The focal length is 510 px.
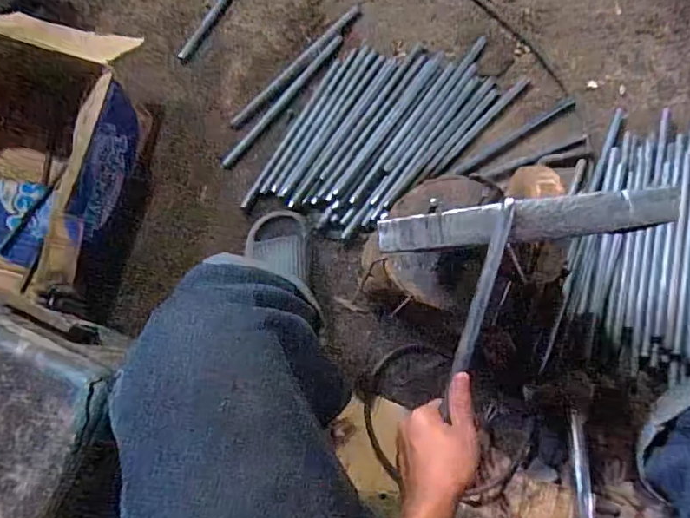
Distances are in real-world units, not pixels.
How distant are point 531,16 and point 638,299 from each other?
22.46 inches

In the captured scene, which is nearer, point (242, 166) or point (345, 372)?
point (345, 372)

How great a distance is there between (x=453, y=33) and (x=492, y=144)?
0.758ft

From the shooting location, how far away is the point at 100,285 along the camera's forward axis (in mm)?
767

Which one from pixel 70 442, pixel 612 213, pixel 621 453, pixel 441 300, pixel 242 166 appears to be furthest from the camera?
pixel 242 166

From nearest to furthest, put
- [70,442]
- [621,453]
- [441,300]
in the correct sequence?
[70,442]
[441,300]
[621,453]

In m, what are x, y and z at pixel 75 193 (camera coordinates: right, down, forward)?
(-0.374, -0.092, 0.718)

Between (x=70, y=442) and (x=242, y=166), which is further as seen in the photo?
(x=242, y=166)

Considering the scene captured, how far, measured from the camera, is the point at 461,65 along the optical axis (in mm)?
927

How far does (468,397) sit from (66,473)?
370mm

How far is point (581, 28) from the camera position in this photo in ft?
3.168

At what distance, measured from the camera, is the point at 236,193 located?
0.898 meters

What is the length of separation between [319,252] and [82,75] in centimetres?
51.8

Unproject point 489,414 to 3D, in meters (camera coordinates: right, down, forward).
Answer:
(0.226, 0.244, 0.799)

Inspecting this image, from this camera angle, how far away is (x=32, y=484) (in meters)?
0.446

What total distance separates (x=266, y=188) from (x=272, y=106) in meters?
0.170

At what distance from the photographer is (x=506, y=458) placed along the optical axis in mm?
775

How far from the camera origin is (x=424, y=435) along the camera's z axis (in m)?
0.502

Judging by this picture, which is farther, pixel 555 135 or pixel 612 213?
pixel 555 135

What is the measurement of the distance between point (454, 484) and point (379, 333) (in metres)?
0.379

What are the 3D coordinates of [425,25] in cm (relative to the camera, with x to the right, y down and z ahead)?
(15.4, -44.6, 96.6)

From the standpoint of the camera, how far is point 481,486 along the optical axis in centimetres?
77.4

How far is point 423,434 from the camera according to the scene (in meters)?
0.503
